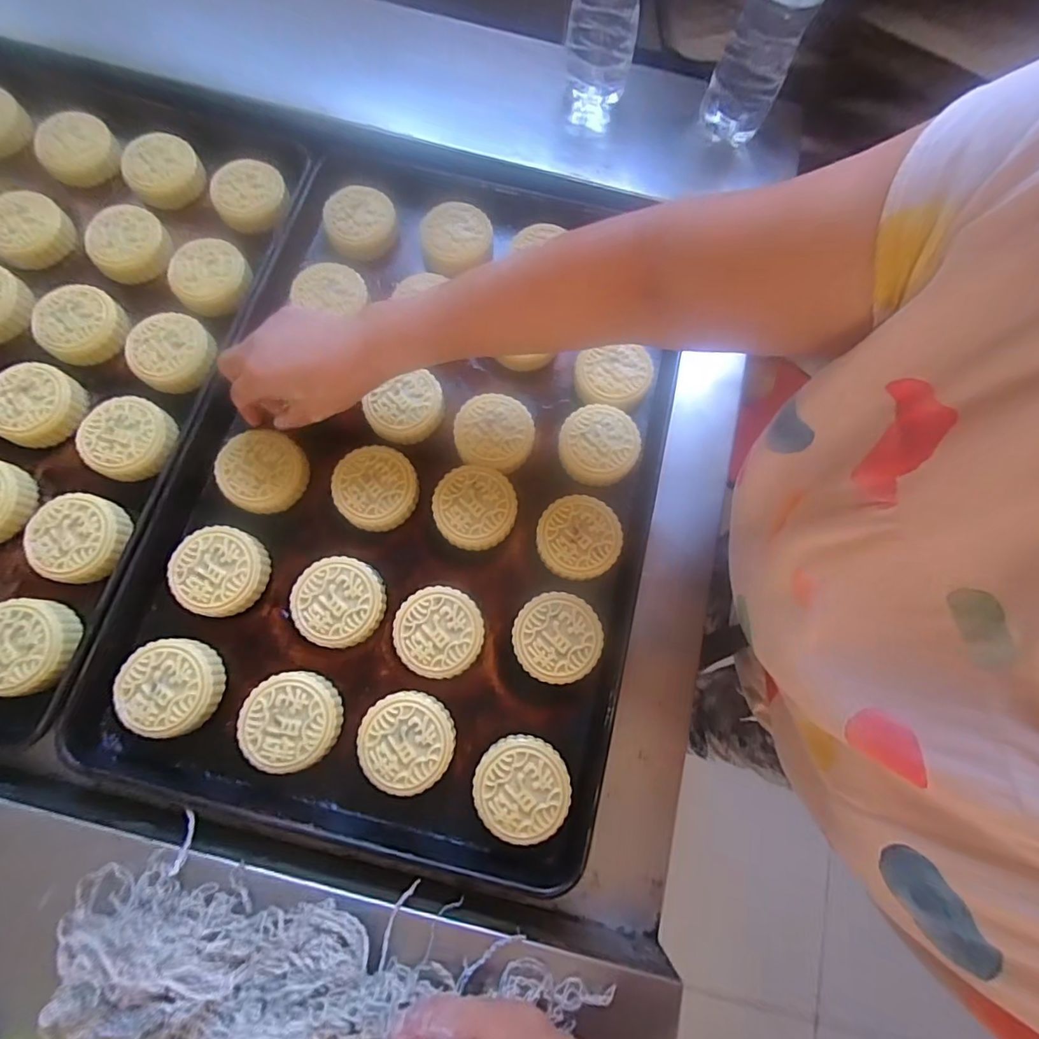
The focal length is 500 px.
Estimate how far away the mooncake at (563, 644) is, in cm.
41.0
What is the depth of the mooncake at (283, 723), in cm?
38.7
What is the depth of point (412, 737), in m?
0.374
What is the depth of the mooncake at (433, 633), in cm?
41.0
